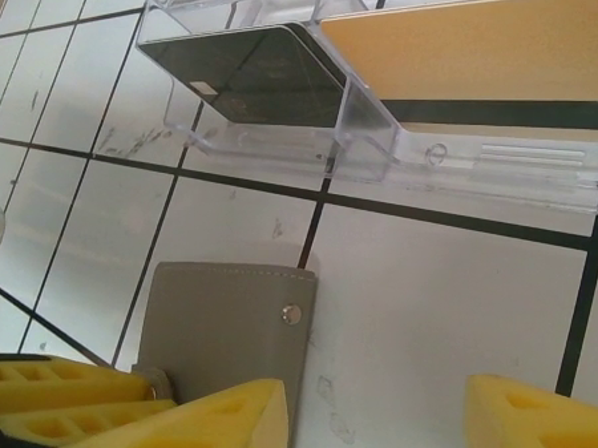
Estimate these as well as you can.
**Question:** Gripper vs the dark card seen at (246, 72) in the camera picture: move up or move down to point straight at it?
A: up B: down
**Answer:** A

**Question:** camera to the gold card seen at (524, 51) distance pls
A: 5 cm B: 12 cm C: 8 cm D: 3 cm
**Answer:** B

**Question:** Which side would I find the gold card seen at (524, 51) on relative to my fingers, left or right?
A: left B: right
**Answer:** B

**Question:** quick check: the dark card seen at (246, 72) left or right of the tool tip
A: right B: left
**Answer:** B

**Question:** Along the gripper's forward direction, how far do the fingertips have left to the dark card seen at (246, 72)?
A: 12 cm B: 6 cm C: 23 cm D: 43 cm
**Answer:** A

